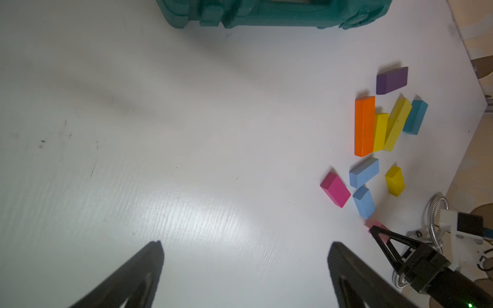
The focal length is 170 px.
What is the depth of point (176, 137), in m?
0.174
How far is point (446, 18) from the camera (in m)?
0.329
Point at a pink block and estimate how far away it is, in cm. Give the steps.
Location: (332, 185)
Edge pixels: (328, 195), (343, 183)
Span in pixels = √((343 - 328)² + (195 - 183)²) = 19 px
True span ≈ 3.2 cm
Distance from the camera = focal length · true span / span in pixels = 170 · 3.2 / 19 = 28.6 cm
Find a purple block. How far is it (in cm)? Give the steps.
Location: (391, 80)
Edge pixels: (389, 71), (395, 89)
Span in pixels = √((395 - 389)² + (89 - 71)²) = 19 px
True span ≈ 3.2 cm
Distance from the camera = focal length · true span / span in pixels = 170 · 3.2 / 19 = 28.6 cm
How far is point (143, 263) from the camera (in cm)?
7.7
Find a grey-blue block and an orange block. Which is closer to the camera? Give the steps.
Grey-blue block: pixel (367, 169), depth ≈ 30.3 cm
Orange block: pixel (365, 104), depth ≈ 26.4 cm
Depths: 26.4 < 30.3
Closer: orange block
